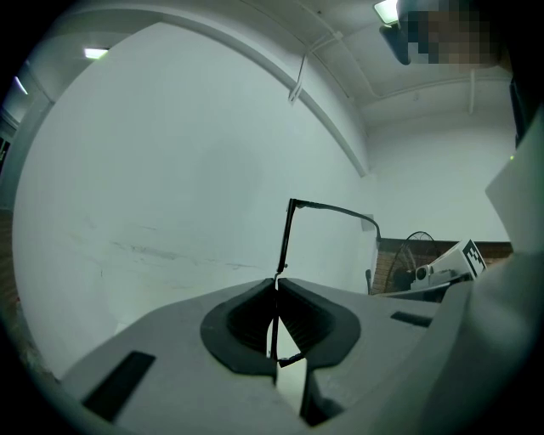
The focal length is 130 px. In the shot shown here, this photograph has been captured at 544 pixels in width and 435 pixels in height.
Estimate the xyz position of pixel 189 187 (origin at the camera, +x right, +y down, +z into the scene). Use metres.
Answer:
(-0.256, -0.086, 0.340)

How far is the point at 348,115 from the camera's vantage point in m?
1.027

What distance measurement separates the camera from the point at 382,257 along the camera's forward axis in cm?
125.7

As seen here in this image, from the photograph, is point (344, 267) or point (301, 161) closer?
point (301, 161)

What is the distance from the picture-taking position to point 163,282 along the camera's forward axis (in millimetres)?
290

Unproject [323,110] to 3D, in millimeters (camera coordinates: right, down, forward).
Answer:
(365, -780, 757)

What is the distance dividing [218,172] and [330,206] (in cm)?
72.0

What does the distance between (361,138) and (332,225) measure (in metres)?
1.330

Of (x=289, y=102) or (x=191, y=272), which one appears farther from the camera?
(x=289, y=102)

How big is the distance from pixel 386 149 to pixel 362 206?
3.529ft

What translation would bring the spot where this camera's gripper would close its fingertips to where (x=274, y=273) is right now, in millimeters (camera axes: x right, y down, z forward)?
(-8, 204, 435)

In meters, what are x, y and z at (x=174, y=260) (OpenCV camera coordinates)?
(-0.297, 0.133, 0.316)

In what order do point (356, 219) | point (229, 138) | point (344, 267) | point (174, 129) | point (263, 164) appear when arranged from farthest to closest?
point (356, 219) > point (344, 267) > point (263, 164) > point (229, 138) > point (174, 129)

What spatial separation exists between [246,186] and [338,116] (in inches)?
42.49

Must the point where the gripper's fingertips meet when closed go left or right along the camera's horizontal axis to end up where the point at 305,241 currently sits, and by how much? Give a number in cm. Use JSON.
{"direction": "right", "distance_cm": 16.2}

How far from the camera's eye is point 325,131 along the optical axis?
81.2 centimetres

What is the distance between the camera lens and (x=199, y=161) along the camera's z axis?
0.353m

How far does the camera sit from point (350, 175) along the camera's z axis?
1.090 metres

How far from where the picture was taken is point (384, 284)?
45.02 inches

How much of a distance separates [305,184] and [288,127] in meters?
0.319

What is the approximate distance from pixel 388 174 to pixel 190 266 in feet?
7.093

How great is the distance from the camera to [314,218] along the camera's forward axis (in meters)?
0.716

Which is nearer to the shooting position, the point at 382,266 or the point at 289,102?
the point at 289,102

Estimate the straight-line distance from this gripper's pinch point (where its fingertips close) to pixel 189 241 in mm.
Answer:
355

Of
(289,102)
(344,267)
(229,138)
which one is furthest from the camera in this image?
(344,267)

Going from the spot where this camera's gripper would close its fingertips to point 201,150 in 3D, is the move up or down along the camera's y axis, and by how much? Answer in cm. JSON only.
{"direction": "up", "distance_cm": 26.3}

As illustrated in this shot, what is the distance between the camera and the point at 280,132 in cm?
54.9
